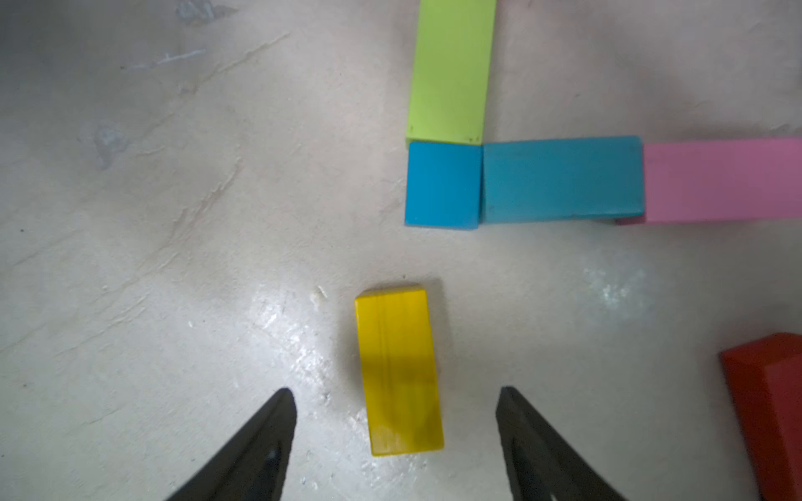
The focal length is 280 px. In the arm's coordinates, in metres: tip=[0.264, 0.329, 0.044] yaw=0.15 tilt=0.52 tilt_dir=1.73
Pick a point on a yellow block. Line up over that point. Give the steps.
Yellow block: at (397, 368)
Where the gripper would land: (398, 386)
Error right in the image ~ -0.001 m
Error up in the image ~ 0.007 m
Image right, in the arm's axes = (cos(yaw), sin(yaw)) = (cos(0.15), sin(0.15)) = (0.989, 0.149)
Image up, in the arm's axes = (-sin(yaw), cos(yaw)) = (-0.149, 0.989)
Move = error right * image right + error up * image up = -0.001 * (0.989, 0.149) + 0.007 * (-0.149, 0.989) = (-0.002, 0.007) m
New position = tip + move = (0.264, 0.329) + (-0.002, 0.007) = (0.262, 0.336) m
Distance to move = sqrt((-0.002)**2 + 0.007**2) = 0.007 m
Lined up already (within 0.02 m)? 0.007 < 0.02, so yes
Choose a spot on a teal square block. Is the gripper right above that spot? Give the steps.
Teal square block: at (442, 184)
Where the gripper would land: (398, 386)
Error right in the image ~ 0.016 m
Error up in the image ~ 0.075 m
Image right, in the arm's axes = (cos(yaw), sin(yaw)) = (cos(0.15), sin(0.15)) = (0.989, 0.149)
Image up, in the arm's axes = (-sin(yaw), cos(yaw)) = (-0.149, 0.989)
Move = error right * image right + error up * image up = 0.016 * (0.989, 0.149) + 0.075 * (-0.149, 0.989) = (0.005, 0.077) m
New position = tip + move = (0.264, 0.329) + (0.005, 0.077) = (0.269, 0.406) m
Distance to move = sqrt(0.005**2 + 0.077**2) = 0.077 m
Lined up (within 0.02 m)? 0.077 >= 0.02, so no
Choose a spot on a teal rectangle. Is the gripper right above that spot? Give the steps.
Teal rectangle: at (561, 180)
Where the gripper would land: (398, 386)
Error right in the image ~ 0.062 m
Error up in the image ~ 0.077 m
Image right, in the arm's axes = (cos(yaw), sin(yaw)) = (cos(0.15), sin(0.15)) = (0.989, 0.149)
Image up, in the arm's axes = (-sin(yaw), cos(yaw)) = (-0.149, 0.989)
Move = error right * image right + error up * image up = 0.062 * (0.989, 0.149) + 0.077 * (-0.149, 0.989) = (0.050, 0.085) m
New position = tip + move = (0.264, 0.329) + (0.050, 0.085) = (0.314, 0.414) m
Distance to move = sqrt(0.050**2 + 0.085**2) = 0.099 m
Lined up (within 0.02 m)? 0.099 >= 0.02, so no
